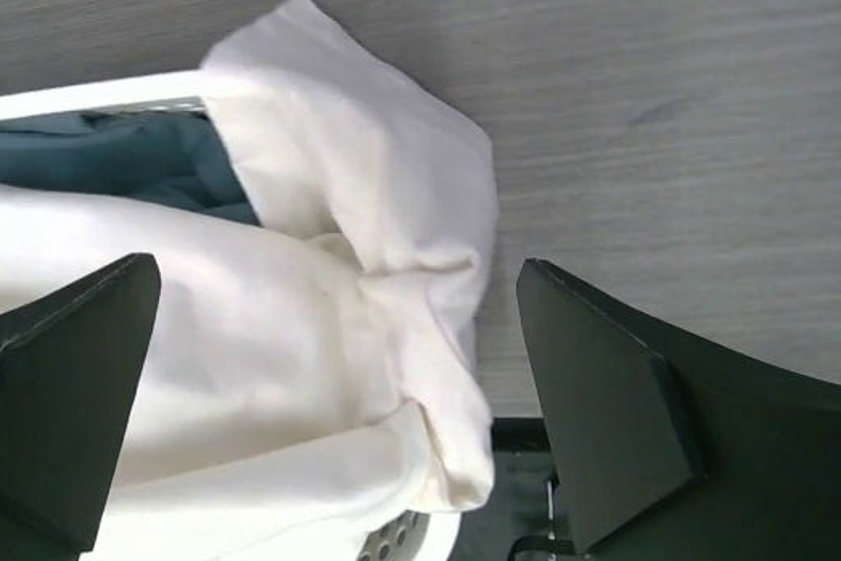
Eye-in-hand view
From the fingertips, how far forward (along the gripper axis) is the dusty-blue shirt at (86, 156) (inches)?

It's 3.9 in.

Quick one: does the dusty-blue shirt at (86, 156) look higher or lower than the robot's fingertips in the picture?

In the picture, the dusty-blue shirt at (86, 156) appears higher than the robot's fingertips.

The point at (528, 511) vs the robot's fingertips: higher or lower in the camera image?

The point at (528, 511) is lower in the camera image.

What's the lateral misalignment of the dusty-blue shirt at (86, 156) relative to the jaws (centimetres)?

10.5 cm to the left or so.

